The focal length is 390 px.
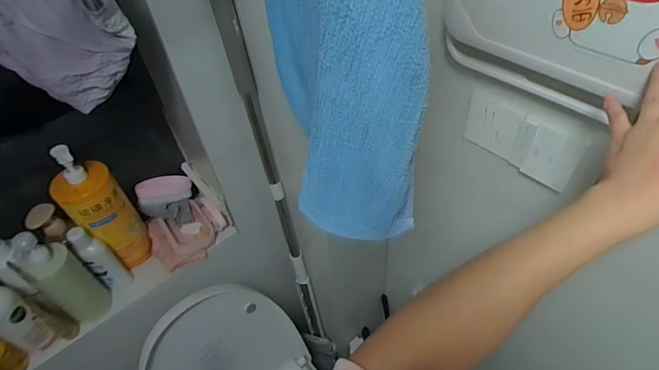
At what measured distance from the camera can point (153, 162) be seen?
936 millimetres

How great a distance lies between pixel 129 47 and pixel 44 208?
0.422m

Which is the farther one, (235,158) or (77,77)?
(235,158)

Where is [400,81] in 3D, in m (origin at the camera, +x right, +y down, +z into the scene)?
(0.036, -0.052, 0.198)

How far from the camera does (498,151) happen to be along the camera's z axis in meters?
0.601

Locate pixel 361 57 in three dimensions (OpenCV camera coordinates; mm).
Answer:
(16, -64, 196)

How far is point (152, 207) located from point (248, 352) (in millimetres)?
462

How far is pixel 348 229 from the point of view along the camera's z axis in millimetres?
290

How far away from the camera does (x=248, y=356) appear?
1.035 meters

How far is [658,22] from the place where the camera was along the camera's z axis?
34.7 centimetres

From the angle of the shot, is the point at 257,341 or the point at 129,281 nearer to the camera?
the point at 129,281

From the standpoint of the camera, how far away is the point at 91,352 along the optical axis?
82.2cm

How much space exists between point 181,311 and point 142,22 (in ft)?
1.835

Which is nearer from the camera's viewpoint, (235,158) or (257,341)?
(235,158)

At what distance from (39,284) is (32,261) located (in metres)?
0.056

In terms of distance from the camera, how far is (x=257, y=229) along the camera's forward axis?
98.4cm

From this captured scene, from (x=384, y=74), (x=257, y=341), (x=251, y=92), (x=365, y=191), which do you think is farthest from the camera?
(x=257, y=341)

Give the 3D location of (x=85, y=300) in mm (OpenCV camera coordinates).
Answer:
(-514, 244, 822)

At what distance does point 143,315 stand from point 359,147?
0.817 metres

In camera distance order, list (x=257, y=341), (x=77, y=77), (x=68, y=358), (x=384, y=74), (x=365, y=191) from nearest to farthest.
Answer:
(x=384, y=74) → (x=365, y=191) → (x=77, y=77) → (x=68, y=358) → (x=257, y=341)

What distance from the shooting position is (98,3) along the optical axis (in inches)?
18.26

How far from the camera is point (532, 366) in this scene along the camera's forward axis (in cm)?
108.8

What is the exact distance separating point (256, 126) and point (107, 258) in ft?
1.334
